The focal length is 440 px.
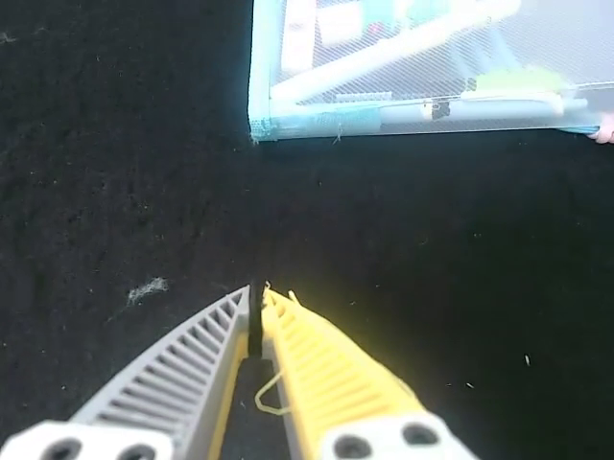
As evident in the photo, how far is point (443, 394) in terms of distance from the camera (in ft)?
0.60

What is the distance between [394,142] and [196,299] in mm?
127

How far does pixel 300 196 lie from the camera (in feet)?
0.72

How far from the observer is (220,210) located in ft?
0.71

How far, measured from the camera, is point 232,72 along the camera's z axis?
0.820 ft

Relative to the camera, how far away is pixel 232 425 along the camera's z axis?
18.1 cm

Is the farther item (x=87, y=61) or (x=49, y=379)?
(x=87, y=61)

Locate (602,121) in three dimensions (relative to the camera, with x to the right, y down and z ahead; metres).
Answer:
(0.150, -0.051, 0.214)

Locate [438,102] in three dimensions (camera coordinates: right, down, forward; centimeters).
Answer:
(7.0, -6.0, 21.6)

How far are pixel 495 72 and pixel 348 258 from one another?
12.9cm

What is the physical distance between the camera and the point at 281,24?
254 millimetres

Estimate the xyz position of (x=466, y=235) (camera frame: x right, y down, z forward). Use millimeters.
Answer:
(80, 5, 207)

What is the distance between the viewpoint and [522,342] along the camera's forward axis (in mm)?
188

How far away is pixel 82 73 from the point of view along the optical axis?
0.839ft

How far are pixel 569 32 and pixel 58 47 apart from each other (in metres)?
0.30

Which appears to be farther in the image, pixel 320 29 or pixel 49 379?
pixel 320 29

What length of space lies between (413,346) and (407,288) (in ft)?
0.08

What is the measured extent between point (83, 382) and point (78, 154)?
11.7cm

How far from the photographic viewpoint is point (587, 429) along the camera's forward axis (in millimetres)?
175

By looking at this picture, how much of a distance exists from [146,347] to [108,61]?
169 millimetres
